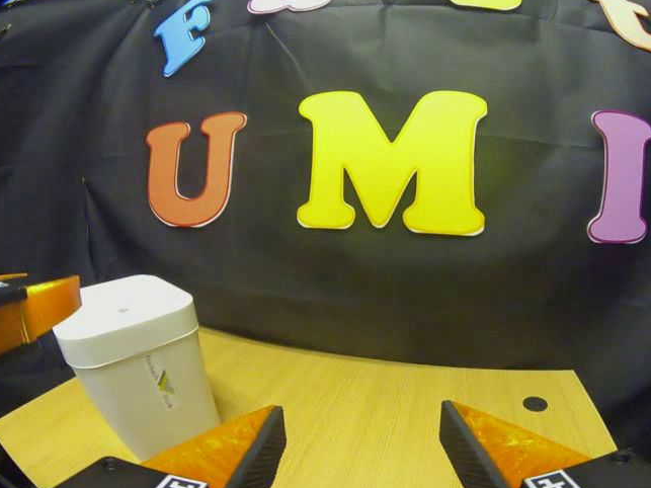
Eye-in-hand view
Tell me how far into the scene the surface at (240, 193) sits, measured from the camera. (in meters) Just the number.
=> 0.730
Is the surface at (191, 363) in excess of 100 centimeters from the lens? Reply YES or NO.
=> NO
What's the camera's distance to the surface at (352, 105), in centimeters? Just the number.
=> 59.9
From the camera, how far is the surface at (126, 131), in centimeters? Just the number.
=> 82.0
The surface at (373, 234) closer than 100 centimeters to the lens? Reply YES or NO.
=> YES
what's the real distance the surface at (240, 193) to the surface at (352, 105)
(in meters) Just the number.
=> 0.335
